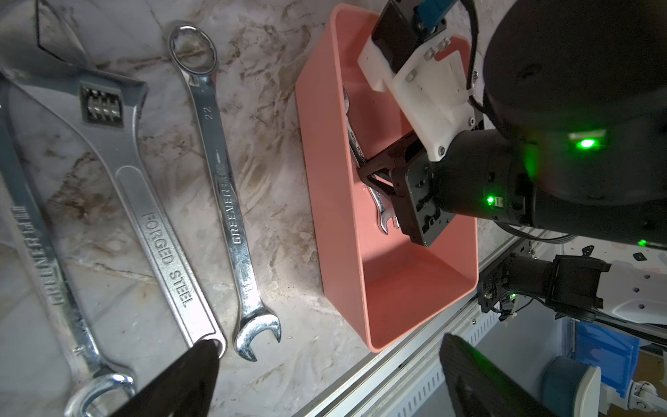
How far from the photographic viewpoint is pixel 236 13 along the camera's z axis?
0.624 feet

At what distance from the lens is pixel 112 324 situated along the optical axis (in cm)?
16.6

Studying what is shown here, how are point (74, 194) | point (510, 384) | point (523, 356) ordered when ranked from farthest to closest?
point (523, 356) → point (74, 194) → point (510, 384)

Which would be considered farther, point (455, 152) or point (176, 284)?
point (176, 284)

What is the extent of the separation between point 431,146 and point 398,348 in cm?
27.2

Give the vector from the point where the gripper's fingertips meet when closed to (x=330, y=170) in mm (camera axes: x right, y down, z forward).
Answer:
(1, -83, 85)

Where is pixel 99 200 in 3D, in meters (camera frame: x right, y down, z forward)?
(-0.155, -0.010, 0.157)

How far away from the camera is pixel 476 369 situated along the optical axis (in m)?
0.073

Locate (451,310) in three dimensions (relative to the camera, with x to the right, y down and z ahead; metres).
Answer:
(0.197, 0.144, 0.380)

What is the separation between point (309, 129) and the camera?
20.4cm

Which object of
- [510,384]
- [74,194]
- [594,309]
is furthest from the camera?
[594,309]

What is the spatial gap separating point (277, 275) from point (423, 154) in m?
0.162

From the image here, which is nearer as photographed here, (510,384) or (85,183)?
(510,384)

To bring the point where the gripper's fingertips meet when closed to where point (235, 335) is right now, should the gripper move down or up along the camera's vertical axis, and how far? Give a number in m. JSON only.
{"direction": "down", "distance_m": 0.049}

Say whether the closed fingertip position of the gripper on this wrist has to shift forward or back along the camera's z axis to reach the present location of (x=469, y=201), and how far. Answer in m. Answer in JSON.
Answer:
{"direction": "forward", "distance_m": 0.057}

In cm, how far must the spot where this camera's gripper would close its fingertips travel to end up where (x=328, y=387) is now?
21.7

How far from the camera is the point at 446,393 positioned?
1.280ft

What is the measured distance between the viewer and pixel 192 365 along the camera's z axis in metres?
0.079

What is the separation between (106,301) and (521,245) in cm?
62.5

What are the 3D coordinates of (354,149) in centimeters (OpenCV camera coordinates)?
(2.6, -6.5, 24.6)

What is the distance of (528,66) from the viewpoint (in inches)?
2.96

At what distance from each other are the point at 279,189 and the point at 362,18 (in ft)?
0.450

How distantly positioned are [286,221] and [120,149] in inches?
5.10

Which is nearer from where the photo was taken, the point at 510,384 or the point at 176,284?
the point at 510,384

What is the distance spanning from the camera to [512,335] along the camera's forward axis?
0.508 metres

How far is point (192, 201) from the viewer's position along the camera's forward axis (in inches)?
7.29

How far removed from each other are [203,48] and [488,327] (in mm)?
580
